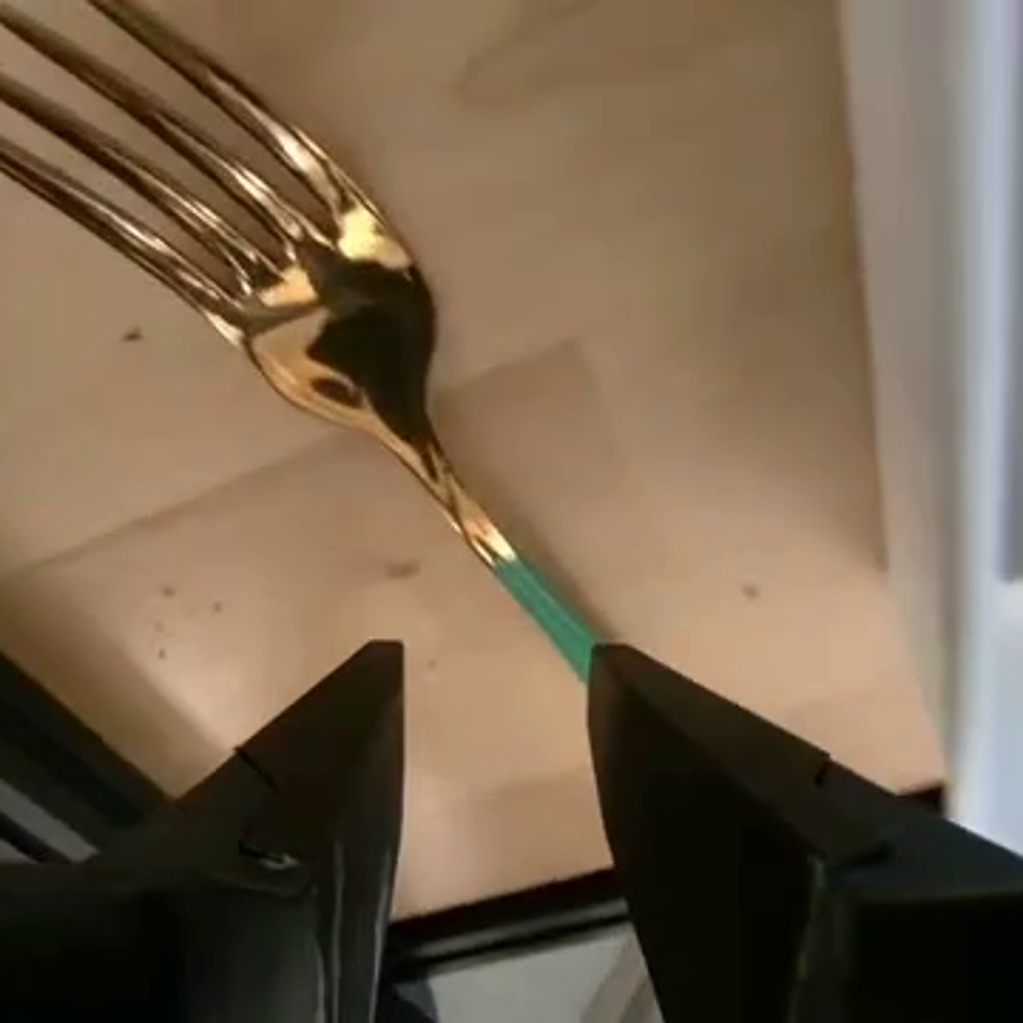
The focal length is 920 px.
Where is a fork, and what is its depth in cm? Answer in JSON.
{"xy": [314, 299], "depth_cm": 11.7}
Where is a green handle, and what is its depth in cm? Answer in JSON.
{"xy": [566, 635], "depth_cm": 15.8}
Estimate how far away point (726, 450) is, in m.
0.13
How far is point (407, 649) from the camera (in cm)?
16.3
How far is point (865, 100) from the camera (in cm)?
10.0
